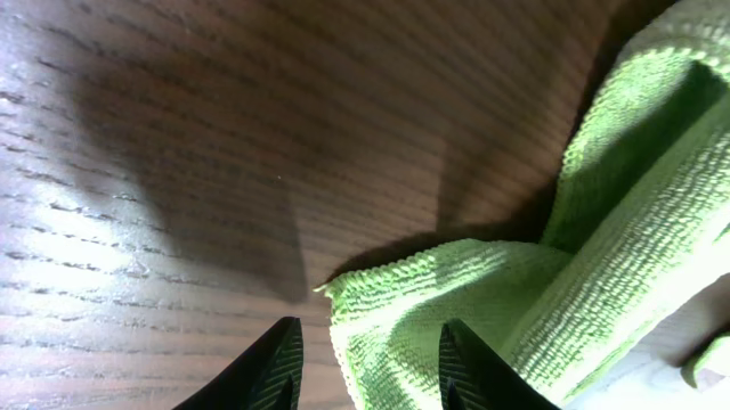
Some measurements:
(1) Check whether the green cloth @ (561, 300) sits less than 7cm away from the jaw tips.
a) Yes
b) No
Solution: a
